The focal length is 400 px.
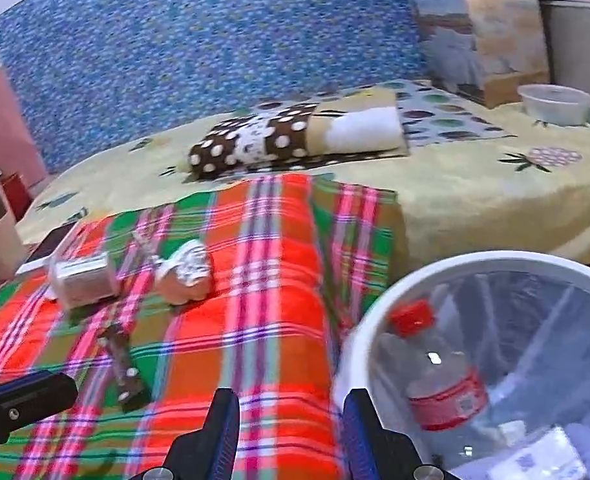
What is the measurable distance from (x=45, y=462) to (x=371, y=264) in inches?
12.85

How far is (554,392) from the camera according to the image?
0.223 metres

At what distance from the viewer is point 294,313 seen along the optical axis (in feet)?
0.743

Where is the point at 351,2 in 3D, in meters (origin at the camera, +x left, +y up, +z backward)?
(-0.149, 0.645, -0.931)

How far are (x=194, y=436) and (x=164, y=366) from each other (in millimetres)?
130

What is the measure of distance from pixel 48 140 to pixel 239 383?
1.158 m

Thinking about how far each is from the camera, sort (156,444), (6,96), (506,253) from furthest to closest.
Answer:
(6,96), (506,253), (156,444)

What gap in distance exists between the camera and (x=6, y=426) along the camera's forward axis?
10.8 centimetres

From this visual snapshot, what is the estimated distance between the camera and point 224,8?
919mm

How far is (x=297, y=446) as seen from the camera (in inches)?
5.91

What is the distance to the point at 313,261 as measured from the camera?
0.289 metres

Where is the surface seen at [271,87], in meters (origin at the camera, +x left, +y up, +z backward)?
(0.060, 0.421, -1.036)

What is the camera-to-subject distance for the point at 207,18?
92.8 cm

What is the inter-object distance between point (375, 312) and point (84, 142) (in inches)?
43.72

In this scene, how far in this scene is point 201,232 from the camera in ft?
1.096

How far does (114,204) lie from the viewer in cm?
68.4

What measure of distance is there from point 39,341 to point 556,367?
384 mm

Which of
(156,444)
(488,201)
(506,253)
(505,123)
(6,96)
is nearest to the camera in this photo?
(156,444)

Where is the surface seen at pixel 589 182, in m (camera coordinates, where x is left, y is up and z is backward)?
(-0.396, 0.099, -0.434)

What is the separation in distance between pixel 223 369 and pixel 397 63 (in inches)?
41.20

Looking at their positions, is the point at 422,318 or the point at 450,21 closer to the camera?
the point at 422,318

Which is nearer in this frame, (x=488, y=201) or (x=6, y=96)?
(x=488, y=201)

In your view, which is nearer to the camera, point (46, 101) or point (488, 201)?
point (488, 201)
